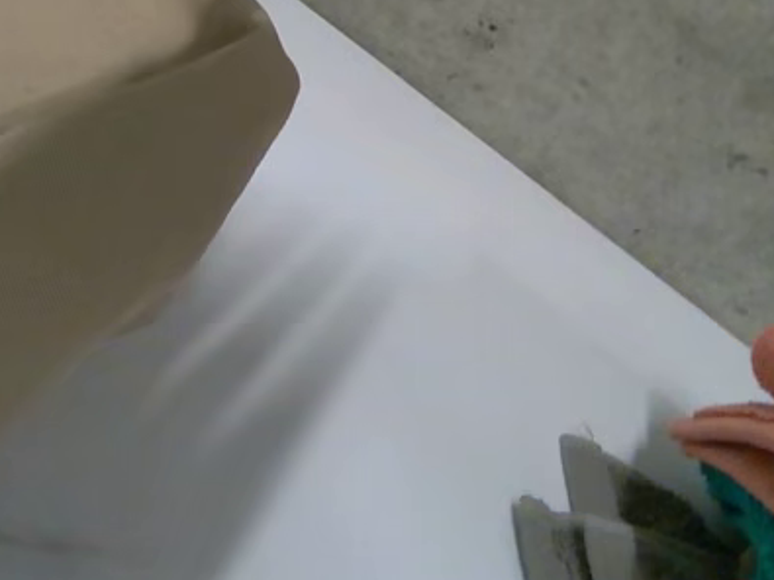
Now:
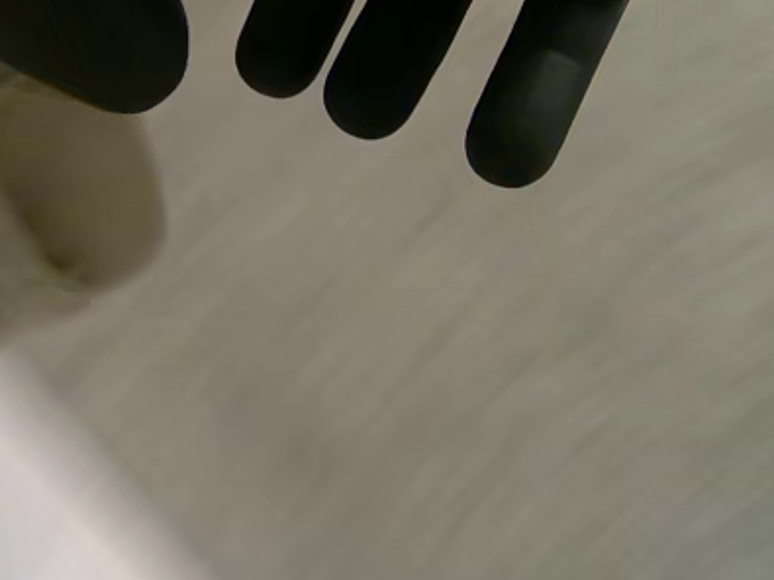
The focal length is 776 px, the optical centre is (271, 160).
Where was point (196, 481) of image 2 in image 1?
[642, 139]
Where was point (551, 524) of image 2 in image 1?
out of view
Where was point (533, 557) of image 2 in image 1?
out of view
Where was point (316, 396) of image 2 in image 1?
out of view
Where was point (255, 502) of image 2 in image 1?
[720, 152]
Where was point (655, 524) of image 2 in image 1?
out of view
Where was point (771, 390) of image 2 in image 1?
out of view
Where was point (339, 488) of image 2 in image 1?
out of view
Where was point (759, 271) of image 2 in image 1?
out of view
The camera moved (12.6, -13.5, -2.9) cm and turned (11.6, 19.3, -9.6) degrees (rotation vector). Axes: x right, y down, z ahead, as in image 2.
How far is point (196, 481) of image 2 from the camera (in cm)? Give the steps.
Match in image 1: (642, 139)
Lens distortion: small
Without the rotation = (642, 139) rotated by (-11.6, -19.3, 9.6) degrees = (346, 330)
Disparity in y = 330 - 481 = -151 px
Pixels from centre = 330 - 160 = 170 px
Depth = (focal length · move down - pixels from centre · move ahead) / disparity = (776 · (-13.5) - 170 · (-2.9)) / (-151) = (-10476 - (-493)) / (-151) = -9983 / (-151) = 66.1 cm
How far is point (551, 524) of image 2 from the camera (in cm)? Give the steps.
Match in image 1: out of view, so can't triangulate
Estimated depth ≈ 61.3 cm
